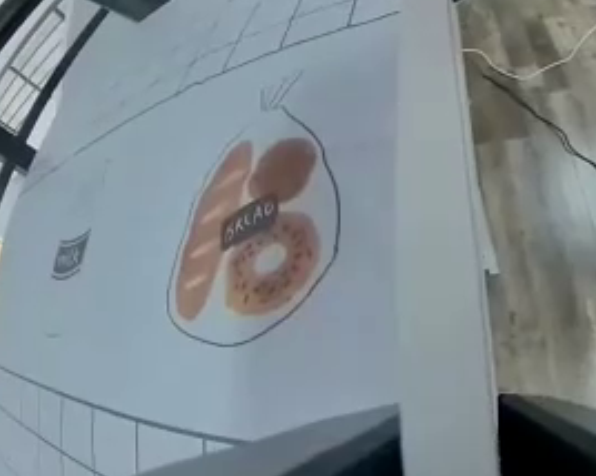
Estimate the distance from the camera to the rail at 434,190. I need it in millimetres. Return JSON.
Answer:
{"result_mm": 93}
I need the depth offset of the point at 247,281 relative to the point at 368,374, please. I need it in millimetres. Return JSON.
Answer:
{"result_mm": 63}
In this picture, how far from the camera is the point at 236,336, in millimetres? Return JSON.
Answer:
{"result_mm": 201}
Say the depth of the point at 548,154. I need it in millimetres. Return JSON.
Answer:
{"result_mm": 803}
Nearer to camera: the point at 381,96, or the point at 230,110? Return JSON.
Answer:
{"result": "point at 381,96"}
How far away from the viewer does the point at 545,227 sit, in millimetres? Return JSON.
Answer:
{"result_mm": 739}
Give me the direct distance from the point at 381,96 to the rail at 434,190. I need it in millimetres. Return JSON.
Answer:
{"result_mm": 143}
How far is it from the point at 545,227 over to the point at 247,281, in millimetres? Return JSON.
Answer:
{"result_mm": 868}
